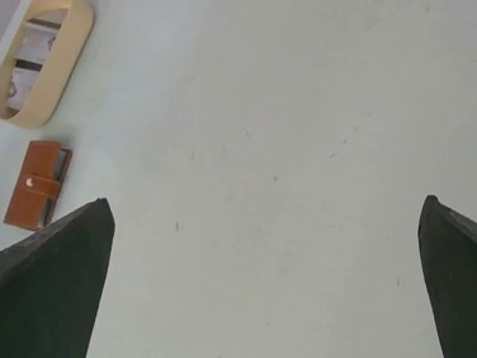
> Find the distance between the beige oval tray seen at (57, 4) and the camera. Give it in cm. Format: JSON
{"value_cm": 73.8}
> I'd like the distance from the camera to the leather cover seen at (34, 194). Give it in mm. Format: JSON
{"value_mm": 632}
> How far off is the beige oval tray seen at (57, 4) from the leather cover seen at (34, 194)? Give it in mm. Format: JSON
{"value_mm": 271}
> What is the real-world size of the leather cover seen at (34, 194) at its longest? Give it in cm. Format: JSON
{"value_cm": 10.6}
